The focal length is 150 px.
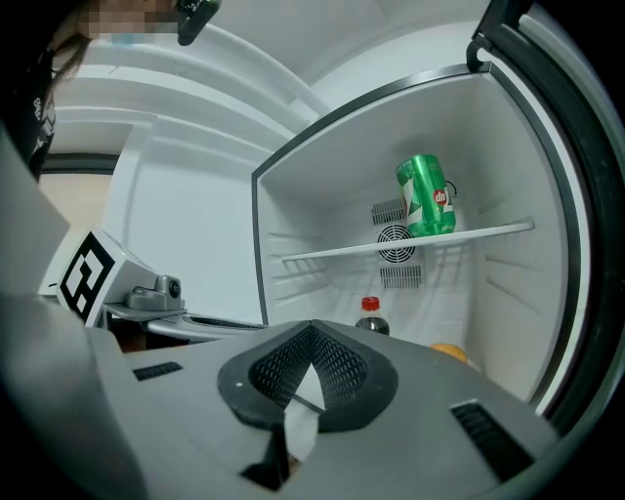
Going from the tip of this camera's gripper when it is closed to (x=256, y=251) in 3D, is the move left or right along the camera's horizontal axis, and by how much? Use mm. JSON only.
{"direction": "left", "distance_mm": 96}

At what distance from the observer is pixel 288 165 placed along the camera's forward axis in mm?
226

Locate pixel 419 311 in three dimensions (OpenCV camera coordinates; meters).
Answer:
(0.233, 0.135, 0.265)

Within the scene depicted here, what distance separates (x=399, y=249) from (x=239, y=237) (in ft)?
2.449

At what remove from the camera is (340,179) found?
27.6 cm

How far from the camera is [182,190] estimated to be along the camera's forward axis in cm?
53.2

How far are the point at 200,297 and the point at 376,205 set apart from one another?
0.770 metres

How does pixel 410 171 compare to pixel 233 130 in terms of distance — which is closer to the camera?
pixel 410 171

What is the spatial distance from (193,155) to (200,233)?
0.421 meters

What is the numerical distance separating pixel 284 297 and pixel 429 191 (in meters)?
0.283

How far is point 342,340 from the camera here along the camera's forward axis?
75mm

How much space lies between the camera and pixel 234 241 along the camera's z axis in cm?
72.5

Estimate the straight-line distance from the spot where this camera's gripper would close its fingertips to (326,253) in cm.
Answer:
11.5

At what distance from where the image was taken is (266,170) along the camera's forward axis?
0.796 ft

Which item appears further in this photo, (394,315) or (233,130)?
(233,130)

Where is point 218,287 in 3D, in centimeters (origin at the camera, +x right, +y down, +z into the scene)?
(-45.1, 18.5, 62.7)

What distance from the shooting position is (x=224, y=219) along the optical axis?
0.691 meters

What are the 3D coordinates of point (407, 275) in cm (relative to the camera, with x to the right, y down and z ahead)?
(20.7, 5.8, 28.4)

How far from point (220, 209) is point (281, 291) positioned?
2.149 feet

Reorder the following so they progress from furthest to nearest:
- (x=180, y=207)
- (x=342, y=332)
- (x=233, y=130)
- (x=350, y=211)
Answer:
1. (x=233, y=130)
2. (x=180, y=207)
3. (x=350, y=211)
4. (x=342, y=332)

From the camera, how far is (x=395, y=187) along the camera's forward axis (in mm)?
288

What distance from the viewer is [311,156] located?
20.8 centimetres

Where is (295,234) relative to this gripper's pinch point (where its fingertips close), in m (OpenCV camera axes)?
(-0.029, -0.084, 0.206)

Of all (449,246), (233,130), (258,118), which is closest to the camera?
(449,246)

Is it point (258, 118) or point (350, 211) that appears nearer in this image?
point (350, 211)

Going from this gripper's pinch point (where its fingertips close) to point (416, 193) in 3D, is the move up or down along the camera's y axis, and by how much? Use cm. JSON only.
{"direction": "up", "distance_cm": 12.3}

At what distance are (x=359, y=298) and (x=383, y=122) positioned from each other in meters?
0.356
